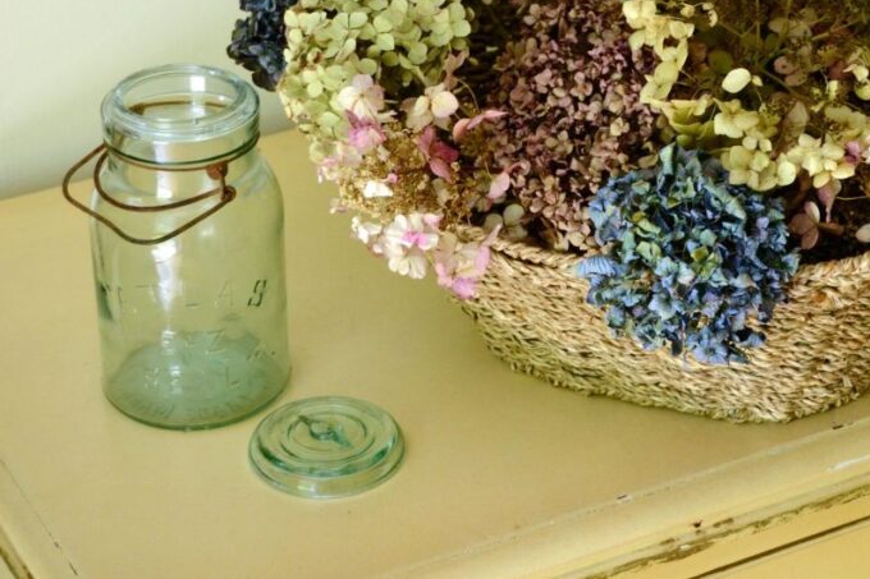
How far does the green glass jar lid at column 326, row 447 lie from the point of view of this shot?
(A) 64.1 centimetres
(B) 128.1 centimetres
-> (B)
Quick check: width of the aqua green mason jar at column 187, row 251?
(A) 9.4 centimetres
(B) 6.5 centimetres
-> (A)
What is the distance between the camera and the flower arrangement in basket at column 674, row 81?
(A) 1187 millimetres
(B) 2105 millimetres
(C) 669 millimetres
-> (A)
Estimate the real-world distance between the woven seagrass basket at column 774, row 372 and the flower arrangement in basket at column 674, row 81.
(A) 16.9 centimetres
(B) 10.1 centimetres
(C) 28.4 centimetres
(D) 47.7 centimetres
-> (A)
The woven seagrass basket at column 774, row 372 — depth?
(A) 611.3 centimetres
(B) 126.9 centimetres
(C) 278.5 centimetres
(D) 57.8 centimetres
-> (B)
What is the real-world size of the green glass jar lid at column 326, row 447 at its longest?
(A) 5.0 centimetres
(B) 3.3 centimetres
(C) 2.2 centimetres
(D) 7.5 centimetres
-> (D)
